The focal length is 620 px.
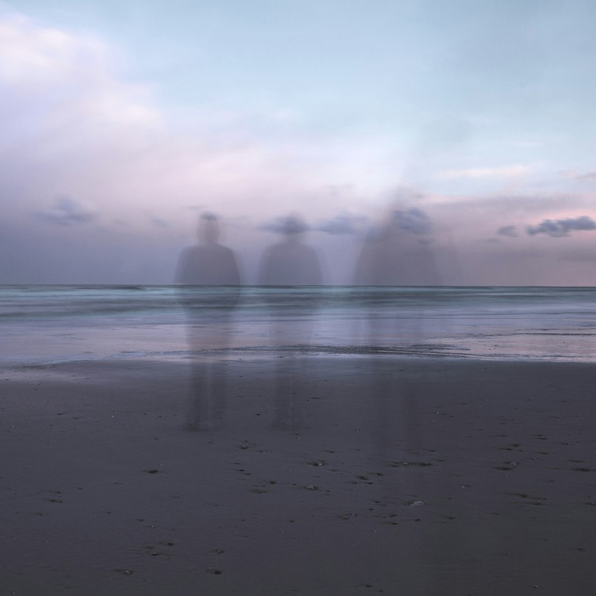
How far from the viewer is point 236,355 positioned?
1656 cm

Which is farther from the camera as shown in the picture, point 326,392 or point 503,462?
point 326,392

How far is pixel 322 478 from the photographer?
19.9 ft

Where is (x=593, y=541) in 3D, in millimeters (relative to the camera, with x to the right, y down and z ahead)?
(2192, 1811, 4566)

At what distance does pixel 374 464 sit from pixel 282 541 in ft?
6.78

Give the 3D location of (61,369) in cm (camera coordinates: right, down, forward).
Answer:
(-520, 159, 1383)

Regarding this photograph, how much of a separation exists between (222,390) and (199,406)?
1436mm

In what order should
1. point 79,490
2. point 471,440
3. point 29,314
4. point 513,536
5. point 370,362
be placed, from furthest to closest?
point 29,314, point 370,362, point 471,440, point 79,490, point 513,536

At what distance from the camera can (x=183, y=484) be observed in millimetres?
5923

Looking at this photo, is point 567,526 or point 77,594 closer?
point 77,594

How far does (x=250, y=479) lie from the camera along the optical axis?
6.05 metres

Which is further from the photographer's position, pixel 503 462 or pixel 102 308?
pixel 102 308

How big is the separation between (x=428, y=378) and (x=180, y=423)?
18.4 ft

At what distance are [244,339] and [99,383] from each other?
10.1m

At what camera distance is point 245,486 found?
5850 mm

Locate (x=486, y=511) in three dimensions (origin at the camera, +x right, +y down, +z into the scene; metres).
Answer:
(1.58, 1.79, 5.20)

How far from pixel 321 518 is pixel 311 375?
7752 mm

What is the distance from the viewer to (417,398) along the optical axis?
10.1m

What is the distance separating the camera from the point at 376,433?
788cm

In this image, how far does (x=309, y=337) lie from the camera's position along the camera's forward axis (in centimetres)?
2294

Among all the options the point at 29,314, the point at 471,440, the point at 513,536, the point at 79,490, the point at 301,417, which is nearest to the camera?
the point at 513,536

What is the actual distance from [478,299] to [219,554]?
71916 millimetres

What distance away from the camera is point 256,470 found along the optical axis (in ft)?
20.7
